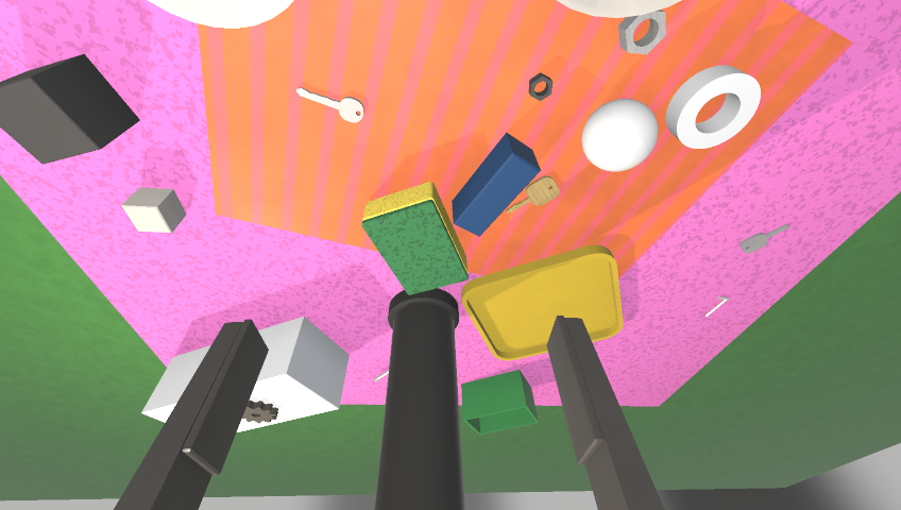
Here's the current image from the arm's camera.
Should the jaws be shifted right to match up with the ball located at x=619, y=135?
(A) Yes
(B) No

(A)

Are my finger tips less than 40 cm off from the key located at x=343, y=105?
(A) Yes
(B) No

(A)

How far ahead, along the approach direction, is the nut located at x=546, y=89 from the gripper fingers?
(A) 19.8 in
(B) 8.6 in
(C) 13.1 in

(B)

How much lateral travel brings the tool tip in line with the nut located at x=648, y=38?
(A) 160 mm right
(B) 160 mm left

(A)

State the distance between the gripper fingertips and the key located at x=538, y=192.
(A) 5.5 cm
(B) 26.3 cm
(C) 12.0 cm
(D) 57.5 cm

(B)

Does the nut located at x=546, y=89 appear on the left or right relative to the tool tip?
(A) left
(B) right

(B)

